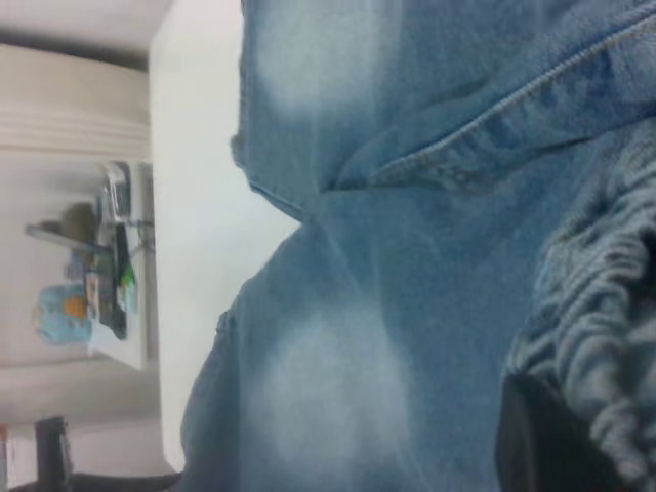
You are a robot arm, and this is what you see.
the spot at pixel (131, 62) depth value (feet): 3.5
the spot at pixel (128, 392) range from camera (feet): 10.9
the spot at pixel (152, 54) distance from viewpoint (feet): 3.0
range to the spot at pixel (145, 449) (feet): 9.7
depth at the spot at pixel (58, 198) (feet): 8.4
the spot at pixel (76, 241) distance to camera (feet): 8.1
distance from camera to the spot at pixel (128, 190) (feet): 6.0
